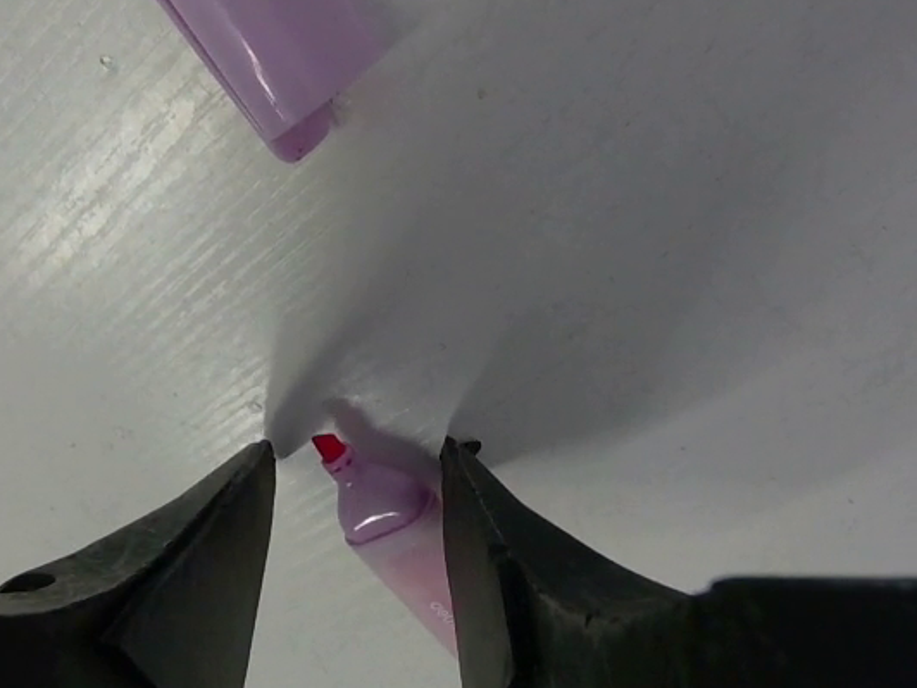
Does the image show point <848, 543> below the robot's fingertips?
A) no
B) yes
B

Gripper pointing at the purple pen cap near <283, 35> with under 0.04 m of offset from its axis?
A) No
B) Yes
A

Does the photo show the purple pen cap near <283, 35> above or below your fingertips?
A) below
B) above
B

